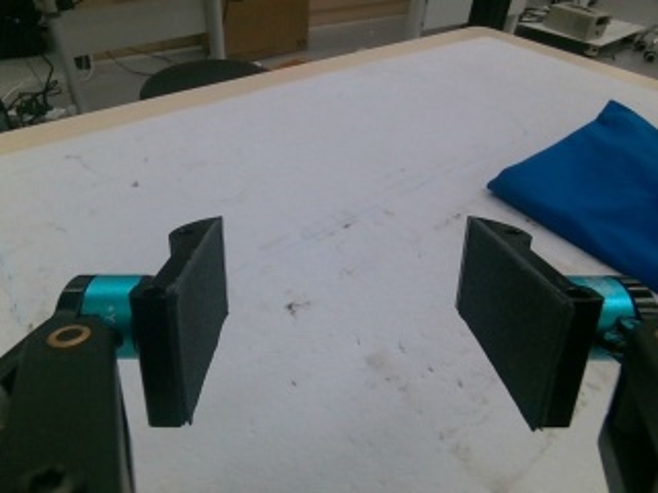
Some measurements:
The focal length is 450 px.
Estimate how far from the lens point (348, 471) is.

It's 173 millimeters away.

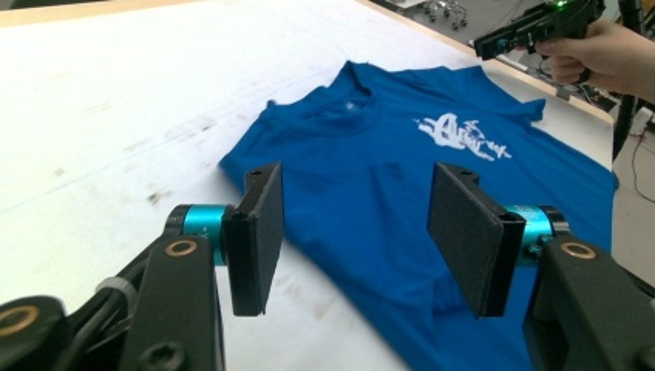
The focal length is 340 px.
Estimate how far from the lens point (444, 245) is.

It's 105 millimeters away.

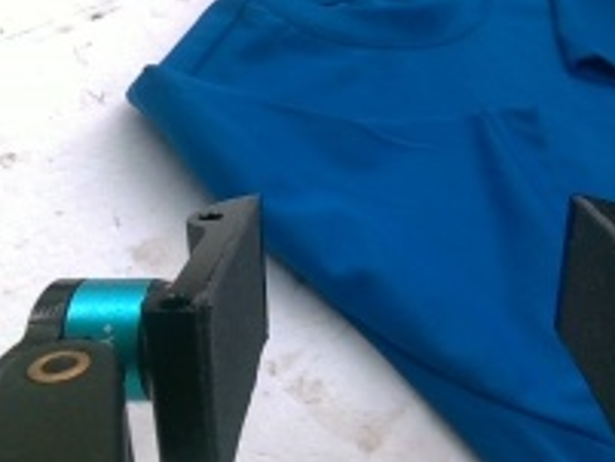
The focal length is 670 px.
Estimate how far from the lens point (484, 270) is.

It's 185 millimeters away.

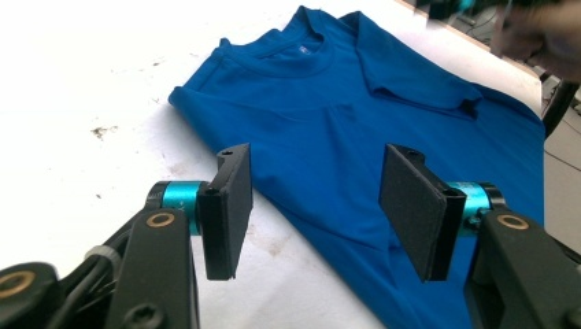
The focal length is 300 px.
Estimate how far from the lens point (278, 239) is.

It's 157 millimeters away.

